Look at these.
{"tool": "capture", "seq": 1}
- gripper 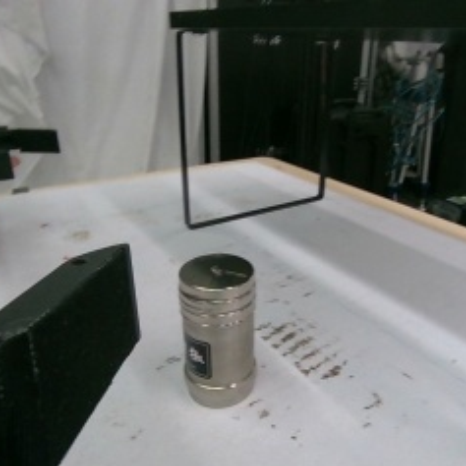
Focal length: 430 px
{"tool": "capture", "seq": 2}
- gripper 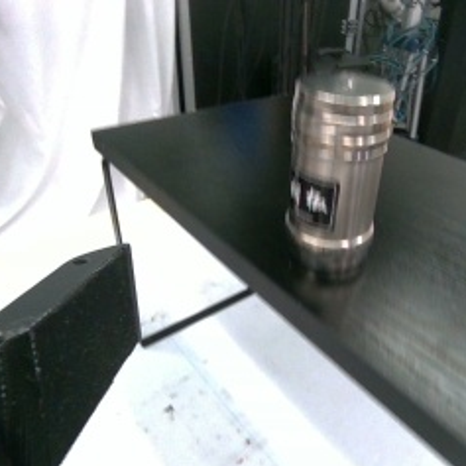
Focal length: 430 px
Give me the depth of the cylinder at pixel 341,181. 0.172 meters
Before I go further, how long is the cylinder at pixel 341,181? 0.091 meters
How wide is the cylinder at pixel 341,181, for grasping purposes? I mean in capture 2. 0.037 meters
